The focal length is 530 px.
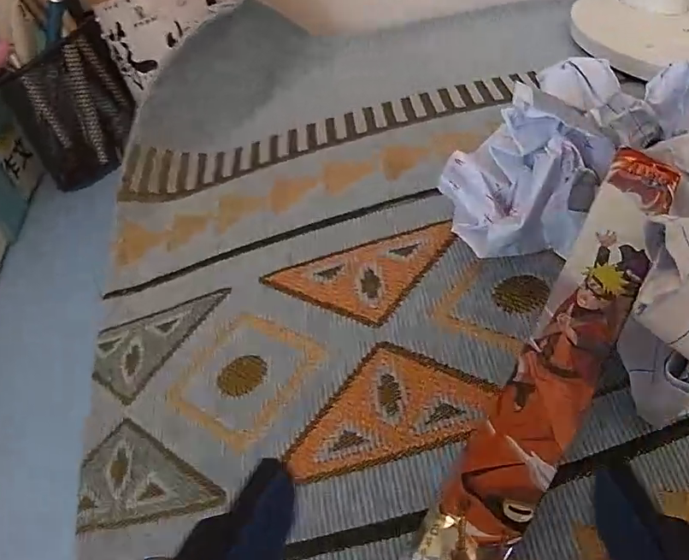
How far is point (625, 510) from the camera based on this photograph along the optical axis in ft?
0.26

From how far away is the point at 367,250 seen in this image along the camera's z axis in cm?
20.1

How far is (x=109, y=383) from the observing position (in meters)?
0.19

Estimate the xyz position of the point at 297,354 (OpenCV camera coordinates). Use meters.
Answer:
(-0.016, 0.025, 0.177)

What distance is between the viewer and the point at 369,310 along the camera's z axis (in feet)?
0.59

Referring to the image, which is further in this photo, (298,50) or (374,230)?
(298,50)

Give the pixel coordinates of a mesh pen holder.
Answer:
[70,110]

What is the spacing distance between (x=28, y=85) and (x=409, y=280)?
260 mm

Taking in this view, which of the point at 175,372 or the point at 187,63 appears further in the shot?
the point at 187,63

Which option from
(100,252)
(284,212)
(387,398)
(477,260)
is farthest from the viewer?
(100,252)

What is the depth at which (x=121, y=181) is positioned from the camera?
0.820ft

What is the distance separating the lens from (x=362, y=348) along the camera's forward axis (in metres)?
0.17

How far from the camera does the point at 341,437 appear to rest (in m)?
0.15

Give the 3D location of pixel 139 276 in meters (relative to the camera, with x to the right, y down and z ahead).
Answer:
(-0.095, -0.003, 0.230)

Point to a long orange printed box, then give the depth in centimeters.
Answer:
(532, 444), 9.8 centimeters

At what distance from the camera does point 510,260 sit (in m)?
0.18

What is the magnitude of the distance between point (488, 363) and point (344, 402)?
0.151 feet

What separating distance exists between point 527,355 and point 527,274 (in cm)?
7.4

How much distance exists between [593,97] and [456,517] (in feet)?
0.56
